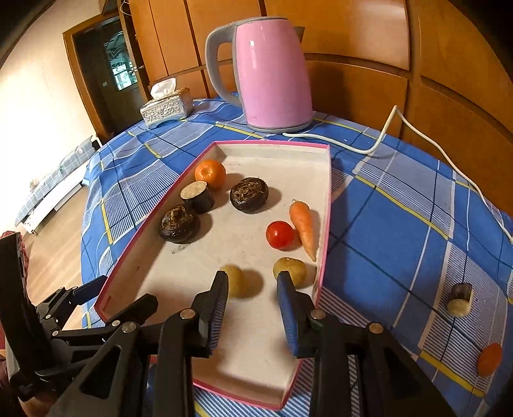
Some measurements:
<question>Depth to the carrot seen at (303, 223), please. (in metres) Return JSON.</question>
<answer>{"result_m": 0.182}</answer>
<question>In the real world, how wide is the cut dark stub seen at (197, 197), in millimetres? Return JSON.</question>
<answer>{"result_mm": 33}</answer>
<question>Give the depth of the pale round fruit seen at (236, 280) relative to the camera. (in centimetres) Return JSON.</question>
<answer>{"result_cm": 15.3}</answer>
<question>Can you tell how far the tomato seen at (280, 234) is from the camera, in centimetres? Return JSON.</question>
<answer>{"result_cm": 17.3}</answer>
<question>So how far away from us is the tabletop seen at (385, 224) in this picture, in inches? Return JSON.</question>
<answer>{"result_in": 7.6}</answer>
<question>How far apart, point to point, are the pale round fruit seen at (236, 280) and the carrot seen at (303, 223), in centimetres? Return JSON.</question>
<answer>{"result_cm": 8.2}</answer>
